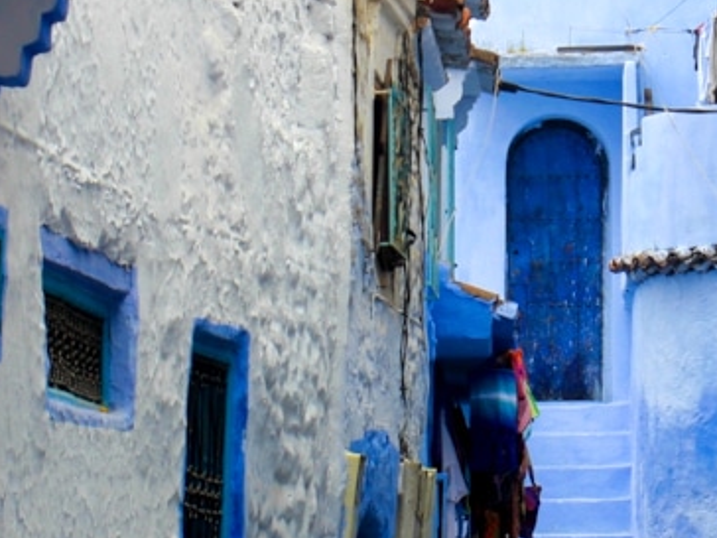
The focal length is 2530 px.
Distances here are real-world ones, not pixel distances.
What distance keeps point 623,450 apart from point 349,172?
1374 cm

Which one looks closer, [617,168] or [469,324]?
[469,324]

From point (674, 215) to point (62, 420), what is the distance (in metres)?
17.1

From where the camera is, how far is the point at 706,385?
80.4ft

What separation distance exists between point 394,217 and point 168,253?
4.70m

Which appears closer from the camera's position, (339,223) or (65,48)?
(65,48)

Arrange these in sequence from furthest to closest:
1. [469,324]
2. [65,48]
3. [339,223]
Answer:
[469,324]
[339,223]
[65,48]

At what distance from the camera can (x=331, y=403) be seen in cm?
1248

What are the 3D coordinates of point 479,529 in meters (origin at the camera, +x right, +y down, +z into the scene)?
(0.95, 2.05, 19.87)

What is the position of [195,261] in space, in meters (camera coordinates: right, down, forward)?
(-0.64, -0.03, 10.11)

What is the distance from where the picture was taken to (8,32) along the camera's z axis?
7732 mm

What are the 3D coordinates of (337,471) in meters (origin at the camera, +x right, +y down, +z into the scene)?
(-0.10, 1.01, 12.64)

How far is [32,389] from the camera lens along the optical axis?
824 centimetres

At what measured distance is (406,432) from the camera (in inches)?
606

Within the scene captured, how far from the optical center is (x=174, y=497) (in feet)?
32.3

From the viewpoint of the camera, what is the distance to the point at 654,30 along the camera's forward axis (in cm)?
2676

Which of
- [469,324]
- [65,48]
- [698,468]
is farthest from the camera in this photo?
[698,468]

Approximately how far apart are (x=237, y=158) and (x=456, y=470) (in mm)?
8786

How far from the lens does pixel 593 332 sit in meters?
29.1

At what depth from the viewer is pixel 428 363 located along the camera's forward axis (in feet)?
55.8

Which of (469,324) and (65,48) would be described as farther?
(469,324)

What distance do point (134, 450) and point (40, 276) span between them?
1.18 m

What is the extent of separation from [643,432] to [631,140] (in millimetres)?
3362
